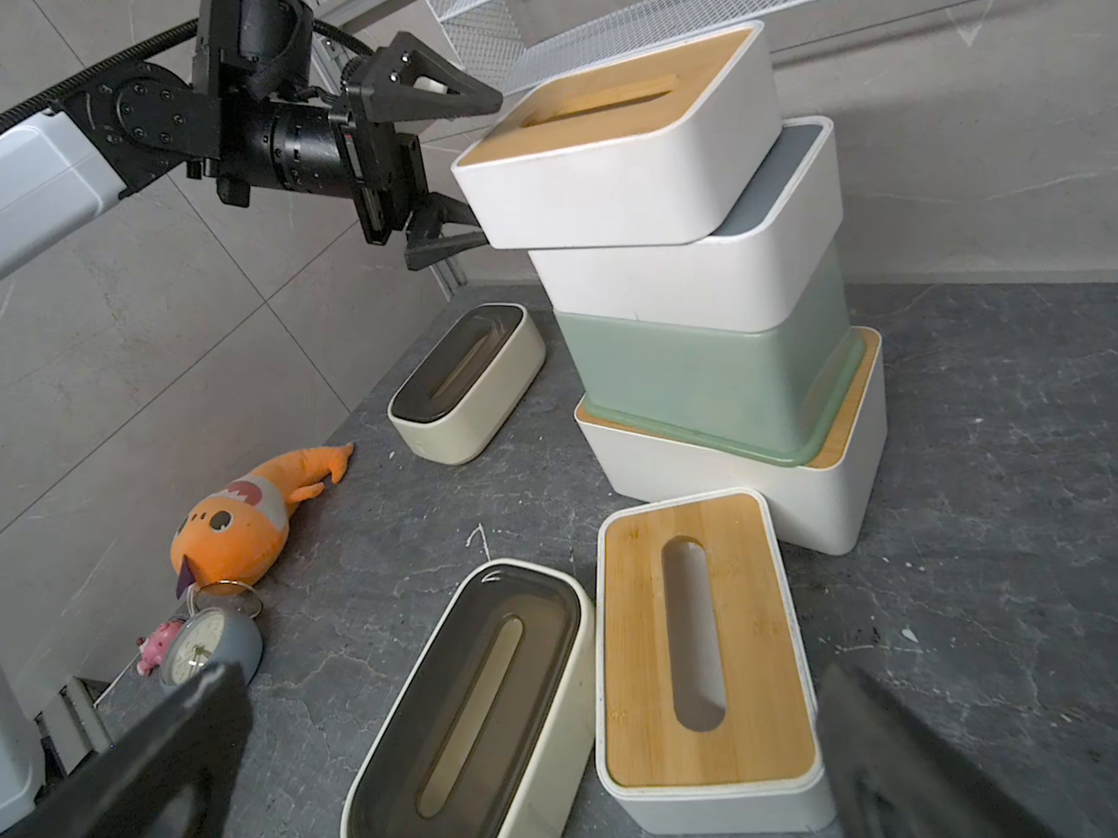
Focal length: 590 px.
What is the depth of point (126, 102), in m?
0.337
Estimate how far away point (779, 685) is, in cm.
32.9
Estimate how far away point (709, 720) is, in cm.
33.4
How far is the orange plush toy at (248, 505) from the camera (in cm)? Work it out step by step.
True size ≈ 8.5 cm
Opposite edges: (225, 487), (287, 537)
Size in the image = sqrt((287 - 225)^2 + (537 - 487)^2) = 80 px
Distance from the camera = focal length * true size / size in the image = 590 * 8.5 / 80 = 62.7 cm
